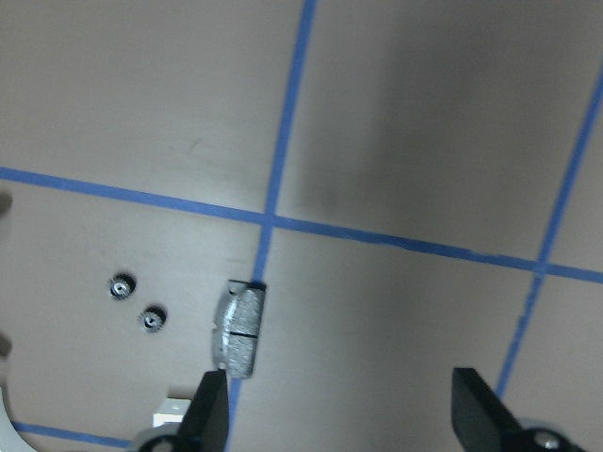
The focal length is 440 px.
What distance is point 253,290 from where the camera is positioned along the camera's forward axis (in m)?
0.371

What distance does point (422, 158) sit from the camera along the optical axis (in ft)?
1.174

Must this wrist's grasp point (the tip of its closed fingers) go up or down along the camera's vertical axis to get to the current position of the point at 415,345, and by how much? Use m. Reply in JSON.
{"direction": "down", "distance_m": 0.048}

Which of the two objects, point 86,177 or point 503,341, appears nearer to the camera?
point 86,177

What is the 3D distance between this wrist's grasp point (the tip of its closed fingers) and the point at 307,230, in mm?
217

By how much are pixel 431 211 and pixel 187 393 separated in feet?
0.898

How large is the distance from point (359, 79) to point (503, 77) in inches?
4.48

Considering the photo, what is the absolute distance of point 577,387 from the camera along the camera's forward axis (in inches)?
15.86

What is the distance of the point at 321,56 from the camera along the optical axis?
0.340m

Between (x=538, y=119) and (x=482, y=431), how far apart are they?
304 millimetres

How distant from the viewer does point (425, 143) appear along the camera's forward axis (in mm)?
355

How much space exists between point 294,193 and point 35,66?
226 mm

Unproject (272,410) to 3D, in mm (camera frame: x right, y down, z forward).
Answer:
(-29, 169, 406)

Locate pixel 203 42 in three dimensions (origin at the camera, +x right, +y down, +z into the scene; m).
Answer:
(-0.078, -0.143, 0.337)

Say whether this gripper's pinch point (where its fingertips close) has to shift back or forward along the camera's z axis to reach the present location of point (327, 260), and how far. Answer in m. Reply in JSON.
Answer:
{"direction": "forward", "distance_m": 0.215}

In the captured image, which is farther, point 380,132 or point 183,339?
point 183,339

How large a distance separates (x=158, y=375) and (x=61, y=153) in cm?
20.9

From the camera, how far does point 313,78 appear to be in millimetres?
344

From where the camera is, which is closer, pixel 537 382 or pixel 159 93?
pixel 159 93

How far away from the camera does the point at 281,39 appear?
337 millimetres

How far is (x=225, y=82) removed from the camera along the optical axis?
0.344 meters

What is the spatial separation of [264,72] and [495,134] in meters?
0.192

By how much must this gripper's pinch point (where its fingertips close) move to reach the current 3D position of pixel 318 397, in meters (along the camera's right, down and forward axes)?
(0.001, 0.100, 0.243)

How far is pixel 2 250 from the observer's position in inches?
14.62

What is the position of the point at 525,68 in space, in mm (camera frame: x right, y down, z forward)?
(174, -126, 343)
